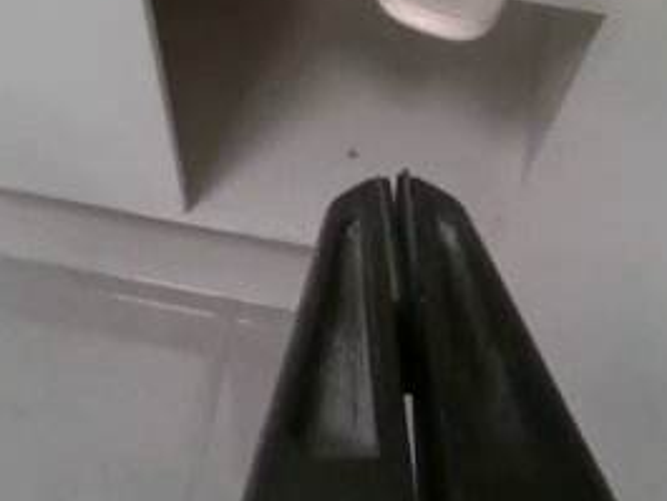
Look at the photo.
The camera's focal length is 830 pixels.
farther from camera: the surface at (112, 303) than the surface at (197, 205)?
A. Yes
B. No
A
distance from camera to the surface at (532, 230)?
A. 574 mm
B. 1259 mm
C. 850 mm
A
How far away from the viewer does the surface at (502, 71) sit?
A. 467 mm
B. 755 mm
B
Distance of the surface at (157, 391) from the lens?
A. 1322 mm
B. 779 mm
B
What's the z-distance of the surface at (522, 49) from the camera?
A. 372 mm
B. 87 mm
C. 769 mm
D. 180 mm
C
